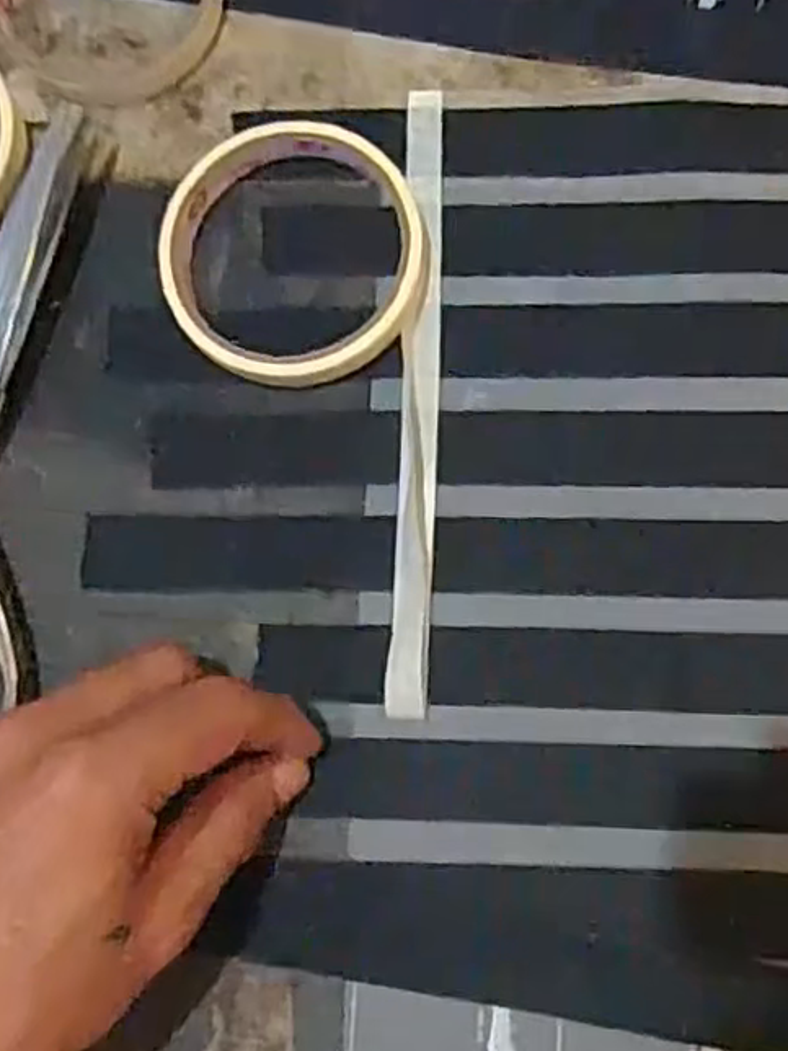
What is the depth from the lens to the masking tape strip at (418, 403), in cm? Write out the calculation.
Edges: (430, 91), (406, 720)
Real span across the line of sight ≈ 20.8 cm
Span in the image = √((430 − 406)² + (720 − 91)²) = 629 px
Focal length ≈ 1030 px
Distance from the camera = focal length × real span / span in the image = 1030 × 20.8 / 629 = 34.1 cm
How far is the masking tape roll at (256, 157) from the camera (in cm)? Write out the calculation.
Edges: (155, 254), (427, 254)
Real span across the line of sight ≈ 9.1 cm
Span in the image = 427 − 155 = 272 px
Distance from the camera = focal length × real span / span in the image = 1030 × 9.1 / 272 = 34.5 cm
